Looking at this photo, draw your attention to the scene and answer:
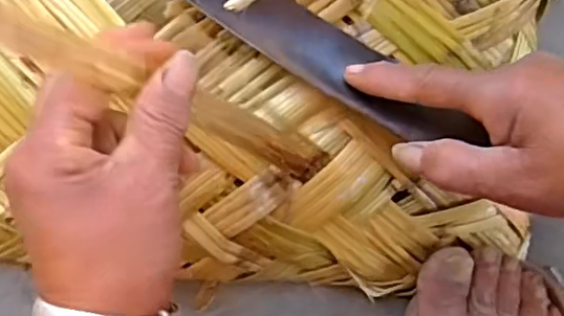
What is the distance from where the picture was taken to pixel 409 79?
318 mm

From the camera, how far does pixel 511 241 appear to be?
0.40 metres

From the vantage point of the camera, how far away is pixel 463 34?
1.171 ft

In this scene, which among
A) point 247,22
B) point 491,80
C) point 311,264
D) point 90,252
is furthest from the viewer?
point 311,264

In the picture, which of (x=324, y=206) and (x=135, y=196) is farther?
(x=324, y=206)

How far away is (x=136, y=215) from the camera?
0.813 ft

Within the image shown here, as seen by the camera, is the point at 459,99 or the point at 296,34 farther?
the point at 296,34

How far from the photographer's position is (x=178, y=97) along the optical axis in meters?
0.27

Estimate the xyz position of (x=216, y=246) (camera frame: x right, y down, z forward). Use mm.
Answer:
(-37, 50, 372)

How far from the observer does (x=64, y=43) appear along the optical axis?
0.24 meters

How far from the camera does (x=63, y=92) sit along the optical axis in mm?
252

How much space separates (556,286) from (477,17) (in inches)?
6.78

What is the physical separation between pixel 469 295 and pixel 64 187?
0.821 ft

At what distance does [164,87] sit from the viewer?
26.8 cm

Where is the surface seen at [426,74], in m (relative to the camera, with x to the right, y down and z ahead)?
(0.069, -0.040, 0.314)

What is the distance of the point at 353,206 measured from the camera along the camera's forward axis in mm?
370

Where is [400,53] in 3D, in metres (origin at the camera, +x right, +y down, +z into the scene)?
(0.064, -0.057, 0.355)

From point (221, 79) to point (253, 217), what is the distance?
0.08 meters

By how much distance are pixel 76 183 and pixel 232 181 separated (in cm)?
12.5

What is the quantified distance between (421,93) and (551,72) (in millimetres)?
58

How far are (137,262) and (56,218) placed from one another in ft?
0.11

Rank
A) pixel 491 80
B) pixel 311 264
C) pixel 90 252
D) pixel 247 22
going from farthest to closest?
pixel 311 264, pixel 247 22, pixel 491 80, pixel 90 252
